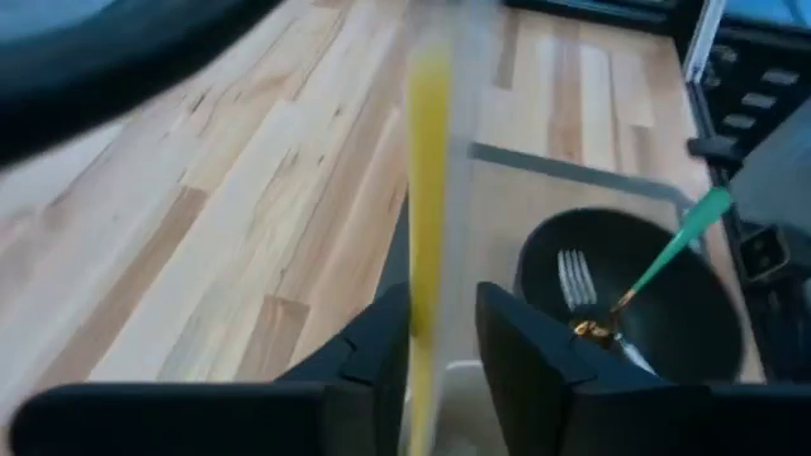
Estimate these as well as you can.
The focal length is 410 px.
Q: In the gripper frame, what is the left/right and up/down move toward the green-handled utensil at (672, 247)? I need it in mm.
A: 188 millimeters right, 60 millimeters down
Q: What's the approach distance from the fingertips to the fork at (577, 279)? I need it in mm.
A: 209 millimeters
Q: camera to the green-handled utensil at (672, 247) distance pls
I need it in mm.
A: 308 millimeters
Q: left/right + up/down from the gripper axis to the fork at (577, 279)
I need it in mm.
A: 129 millimeters right, 97 millimeters down
